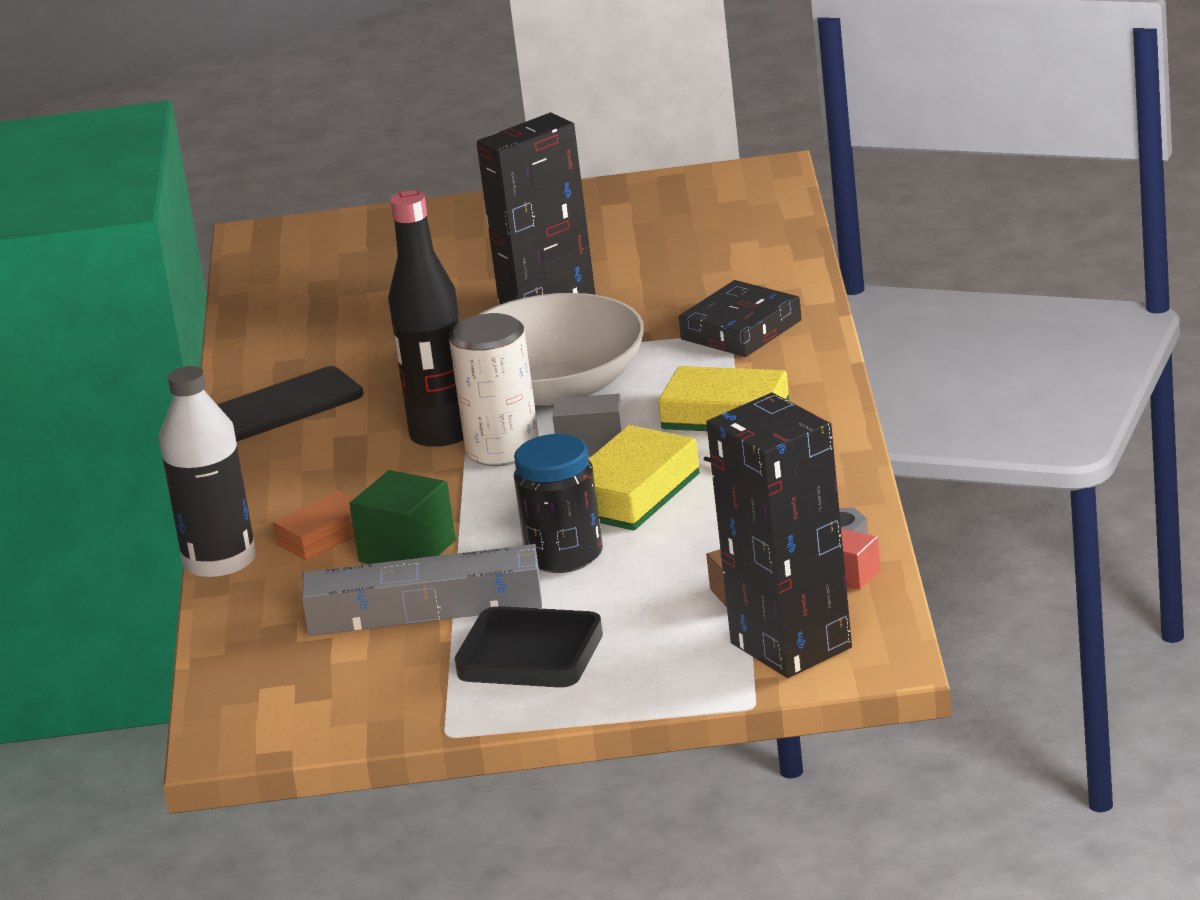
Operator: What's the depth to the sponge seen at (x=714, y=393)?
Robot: Approx. 3.31 meters
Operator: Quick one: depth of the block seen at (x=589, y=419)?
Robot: Approx. 3.27 meters
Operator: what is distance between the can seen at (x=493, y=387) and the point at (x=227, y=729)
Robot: Approx. 0.45 meters
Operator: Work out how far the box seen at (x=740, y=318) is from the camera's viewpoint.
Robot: Approx. 3.44 meters
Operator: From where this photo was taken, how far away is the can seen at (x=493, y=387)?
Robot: Approx. 3.25 meters
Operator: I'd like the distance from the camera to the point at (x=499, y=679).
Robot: Approx. 2.97 meters
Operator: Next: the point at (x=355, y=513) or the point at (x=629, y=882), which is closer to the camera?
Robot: The point at (x=355, y=513)
